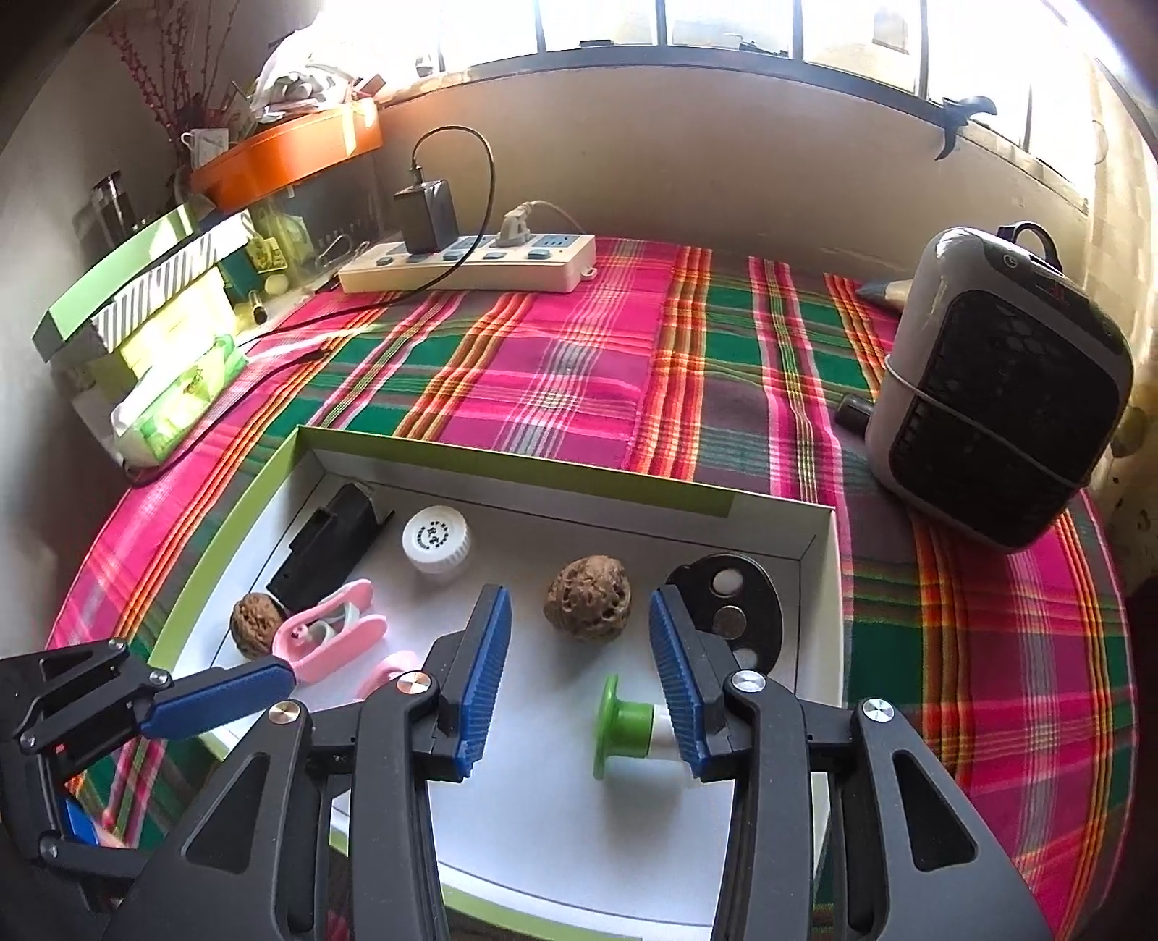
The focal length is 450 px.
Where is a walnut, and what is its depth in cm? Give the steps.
Position in the image: (588, 596)
Edges: (578, 637), (602, 555)
Apparent size = √((602 - 578)² + (637 - 555)²) = 85 px
Real size ≈ 2.7 cm
Distance from the camera = focal length · real size / apparent size = 450 · 2.7 / 85 = 14.3 cm
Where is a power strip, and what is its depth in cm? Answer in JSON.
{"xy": [552, 263], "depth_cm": 30.7}
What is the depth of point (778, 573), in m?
0.16
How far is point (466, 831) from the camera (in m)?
0.11
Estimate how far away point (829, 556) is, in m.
0.13
